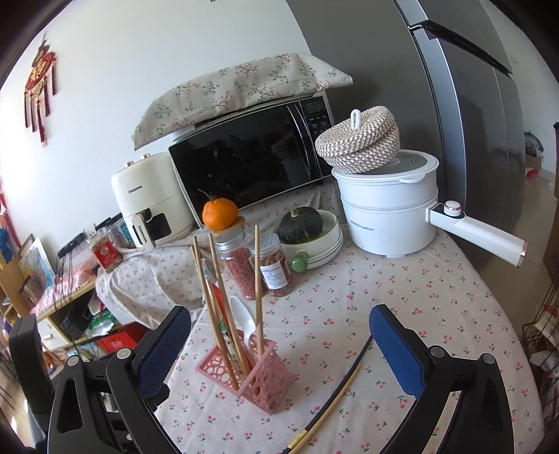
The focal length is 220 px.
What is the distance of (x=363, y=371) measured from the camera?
242 mm

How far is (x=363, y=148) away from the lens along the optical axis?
0.317 m

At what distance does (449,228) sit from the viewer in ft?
0.959

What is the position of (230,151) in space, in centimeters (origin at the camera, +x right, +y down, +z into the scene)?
(-13.2, -24.4, 50.8)

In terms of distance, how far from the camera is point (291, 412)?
222 mm

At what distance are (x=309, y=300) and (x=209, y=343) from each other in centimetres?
20.9

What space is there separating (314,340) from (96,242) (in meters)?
0.760

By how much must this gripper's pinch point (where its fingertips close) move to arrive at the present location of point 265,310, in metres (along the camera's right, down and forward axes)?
(-0.031, 0.089, 0.276)

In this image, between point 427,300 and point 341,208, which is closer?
point 427,300

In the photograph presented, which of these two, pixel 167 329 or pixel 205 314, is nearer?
pixel 167 329

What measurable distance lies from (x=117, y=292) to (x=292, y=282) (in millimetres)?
611

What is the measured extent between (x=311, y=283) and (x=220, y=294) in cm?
23.0

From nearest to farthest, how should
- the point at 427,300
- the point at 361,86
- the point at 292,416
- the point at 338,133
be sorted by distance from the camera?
the point at 292,416 → the point at 427,300 → the point at 338,133 → the point at 361,86

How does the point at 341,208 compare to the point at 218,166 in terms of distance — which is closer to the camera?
the point at 218,166

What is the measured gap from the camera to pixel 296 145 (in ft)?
1.790

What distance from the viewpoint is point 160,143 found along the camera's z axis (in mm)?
694

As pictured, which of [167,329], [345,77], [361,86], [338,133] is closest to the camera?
[167,329]

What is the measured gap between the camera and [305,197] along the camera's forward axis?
661 millimetres

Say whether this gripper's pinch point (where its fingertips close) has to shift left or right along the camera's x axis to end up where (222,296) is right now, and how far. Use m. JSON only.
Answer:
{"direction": "left", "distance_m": 0.070}

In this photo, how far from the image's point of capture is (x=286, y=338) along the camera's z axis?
0.336 m

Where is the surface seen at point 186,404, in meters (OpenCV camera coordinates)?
(-0.155, 0.260, 0.255)

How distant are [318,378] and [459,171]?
1.730 feet

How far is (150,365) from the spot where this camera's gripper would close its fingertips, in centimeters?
8.5

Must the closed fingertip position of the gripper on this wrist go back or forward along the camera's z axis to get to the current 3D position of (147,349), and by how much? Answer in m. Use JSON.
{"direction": "back", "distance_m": 0.062}

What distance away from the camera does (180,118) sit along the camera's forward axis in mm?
405

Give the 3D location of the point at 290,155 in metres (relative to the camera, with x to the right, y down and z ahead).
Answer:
(0.025, -0.247, 0.556)

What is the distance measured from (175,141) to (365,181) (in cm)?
47.0
